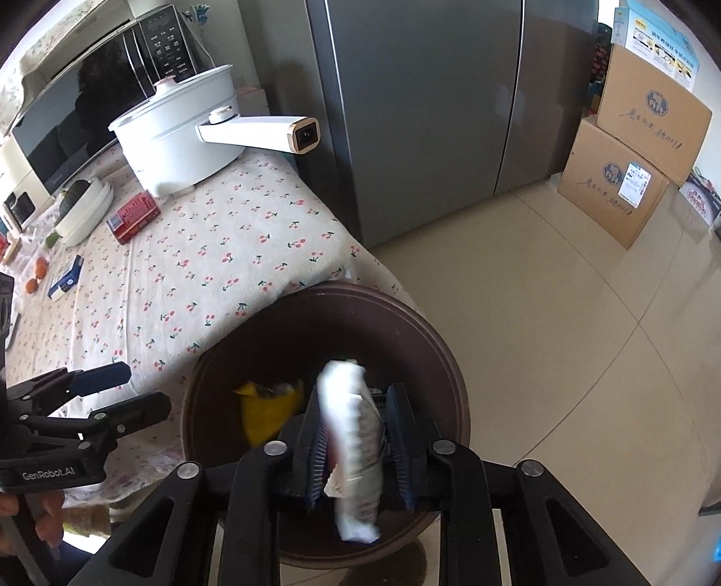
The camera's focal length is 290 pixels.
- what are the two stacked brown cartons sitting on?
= the tiled floor
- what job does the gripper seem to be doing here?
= throwing trash into a bin
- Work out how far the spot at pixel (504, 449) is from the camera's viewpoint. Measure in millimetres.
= 412
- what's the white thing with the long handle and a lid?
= a lidded cooking pot
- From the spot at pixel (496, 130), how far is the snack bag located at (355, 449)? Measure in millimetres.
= 687
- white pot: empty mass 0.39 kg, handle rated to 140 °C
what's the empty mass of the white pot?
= The white pot's empty mass is 0.39 kg.
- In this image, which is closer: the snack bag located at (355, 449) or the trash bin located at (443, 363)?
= snack bag
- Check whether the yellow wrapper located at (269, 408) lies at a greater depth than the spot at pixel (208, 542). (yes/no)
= yes
